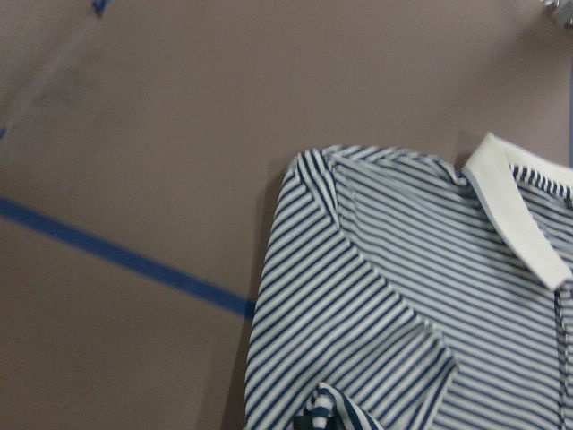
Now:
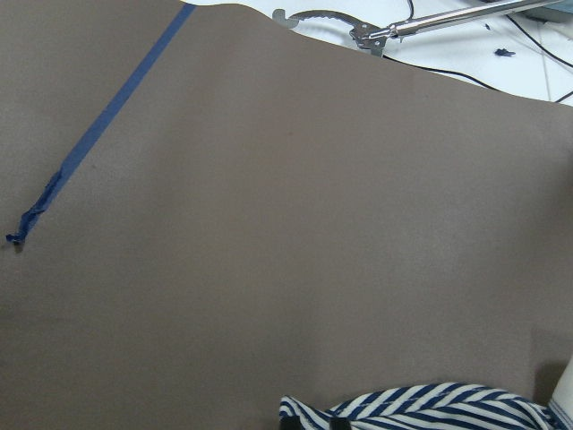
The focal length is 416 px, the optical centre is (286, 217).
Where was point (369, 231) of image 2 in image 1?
[354, 56]
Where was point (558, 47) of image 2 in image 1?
out of view
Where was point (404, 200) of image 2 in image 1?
[384, 40]
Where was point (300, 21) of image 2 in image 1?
out of view
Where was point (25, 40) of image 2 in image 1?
out of view
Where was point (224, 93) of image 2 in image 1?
out of view
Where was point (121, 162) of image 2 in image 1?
out of view
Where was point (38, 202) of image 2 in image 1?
out of view
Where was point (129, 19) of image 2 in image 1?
out of view
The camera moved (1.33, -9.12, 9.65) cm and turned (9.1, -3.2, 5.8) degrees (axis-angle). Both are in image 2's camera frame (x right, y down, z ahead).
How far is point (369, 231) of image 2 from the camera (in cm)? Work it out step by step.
Same point in image 1: (354, 56)
Lens distortion: small
Without the rotation = (354, 56) rotated by (-9.1, 3.2, -5.8) degrees = (361, 120)
Shift in y = 120 - 231 = -111 px
Pixels from centre = 120 - 217 = -97 px
Depth = (focal length * move down - pixels from centre * move ahead) / shift = (416 * (-9.12) - (-97) * 9.65) / (-111) = (-3793.92 - (-936.05)) / (-111) = -2857.87 / (-111) = 25.7 cm
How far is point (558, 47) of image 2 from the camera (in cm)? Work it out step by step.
Same point in image 1: out of view, so can't triangulate
Estimated depth ~ 60.6 cm
